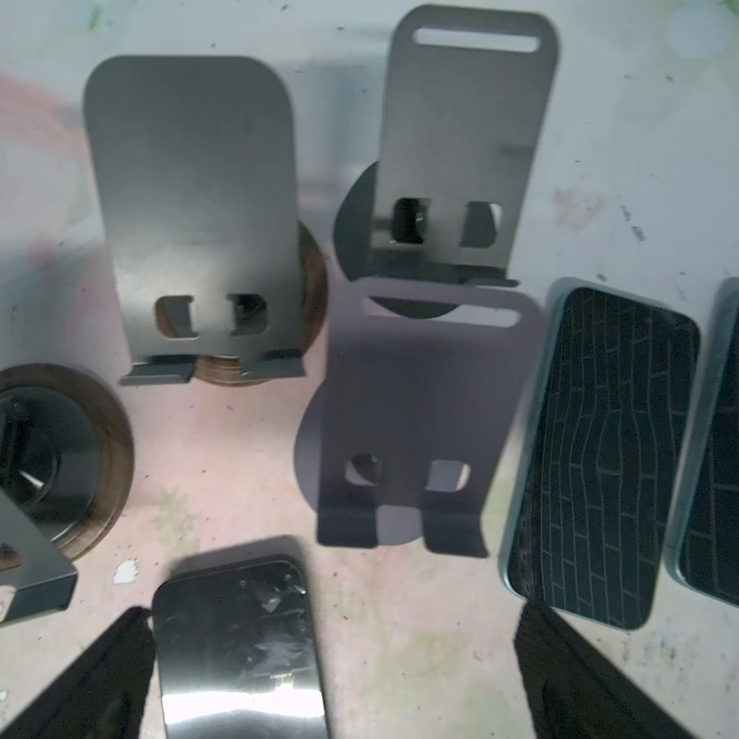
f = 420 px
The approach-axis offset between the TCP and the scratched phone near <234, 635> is 6 centimetres.
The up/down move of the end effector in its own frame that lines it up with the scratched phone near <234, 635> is 9 centimetres down.
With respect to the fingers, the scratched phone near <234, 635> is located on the left.
